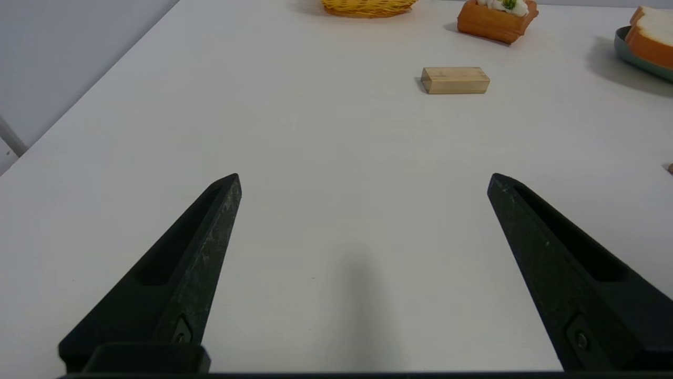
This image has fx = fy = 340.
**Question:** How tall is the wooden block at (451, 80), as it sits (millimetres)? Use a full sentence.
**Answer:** As it sits, the wooden block at (451, 80) is 15 millimetres tall.

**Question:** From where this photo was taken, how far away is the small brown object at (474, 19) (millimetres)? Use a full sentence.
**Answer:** The camera sees the small brown object at (474, 19) at a depth of 430 millimetres.

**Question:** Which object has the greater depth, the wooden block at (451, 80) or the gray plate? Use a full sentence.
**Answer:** Out of the wooden block at (451, 80) and the gray plate, the one further from the camera is the gray plate.

